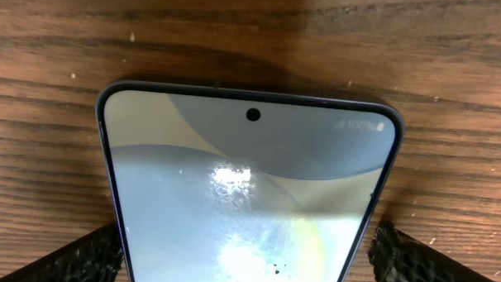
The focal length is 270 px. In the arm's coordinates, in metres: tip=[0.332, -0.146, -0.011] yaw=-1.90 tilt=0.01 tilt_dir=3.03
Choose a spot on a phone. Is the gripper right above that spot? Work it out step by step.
Phone: pixel (251, 202)
Where the gripper would land: (249, 240)
Offset right in the picture ≈ 0.000 m
Offset up in the picture ≈ 0.020 m
Picture right, in the arm's axes = (cos(yaw), sin(yaw)) = (cos(-1.90), sin(-1.90)) = (-0.323, -0.946)
Picture up, in the arm's axes = (-sin(yaw), cos(yaw)) = (0.946, -0.323)
Move = offset right × picture right + offset up × picture up = 0.000 × (-0.323, -0.946) + 0.020 × (0.946, -0.323) = (0.019, -0.006) m
New position = tip + move = (0.332, -0.146) + (0.019, -0.006) = (0.351, -0.152) m
Distance to move = √(0.019² + (-0.006)²) = 0.01992 m
Lined up (within 0.02 m)? 0.01992 < 0.02, so yes
